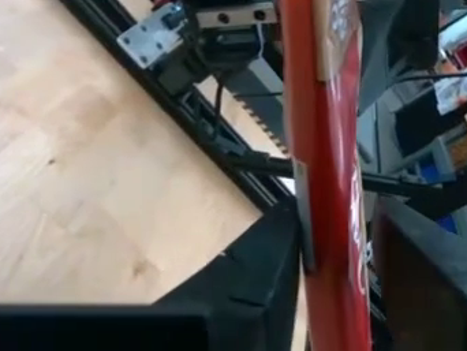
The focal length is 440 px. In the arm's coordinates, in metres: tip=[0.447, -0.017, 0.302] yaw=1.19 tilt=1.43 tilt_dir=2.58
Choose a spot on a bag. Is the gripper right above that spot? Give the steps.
Bag: at (314, 56)
Going straight down, the gripper lands: below the picture
Error right in the picture ≈ -0.037 m
Error up in the picture ≈ 0.001 m
Picture right, in the arm's axes = (cos(yaw), sin(yaw)) = (cos(1.19), sin(1.19)) = (0.372, 0.928)
Picture up, in the arm's axes = (-sin(yaw), cos(yaw)) = (-0.928, 0.372)
Move = error right · picture right + error up · picture up = -0.037 · (0.372, 0.928) + 0.001 · (-0.928, 0.372) = (-0.015, -0.034) m
Target = tip + move = (0.447, -0.017) + (-0.015, -0.034) = (0.432, -0.051) m
Length of the move = √((-0.015)² + (-0.034)²) = 0.037 m
Lined up (within 0.02 m)? 0.037 ≥ 0.02, so no
